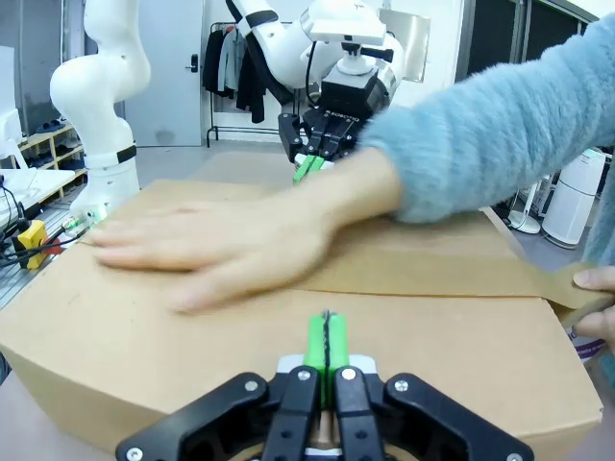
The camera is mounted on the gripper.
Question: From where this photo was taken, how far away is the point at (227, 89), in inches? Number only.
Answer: 137.2

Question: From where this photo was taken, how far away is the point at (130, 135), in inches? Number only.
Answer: 24.2

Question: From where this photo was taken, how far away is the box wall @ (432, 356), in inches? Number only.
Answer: 6.2

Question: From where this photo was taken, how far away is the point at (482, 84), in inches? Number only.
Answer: 10.1

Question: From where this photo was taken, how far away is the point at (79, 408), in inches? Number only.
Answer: 5.5

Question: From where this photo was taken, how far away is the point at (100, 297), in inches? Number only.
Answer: 7.0

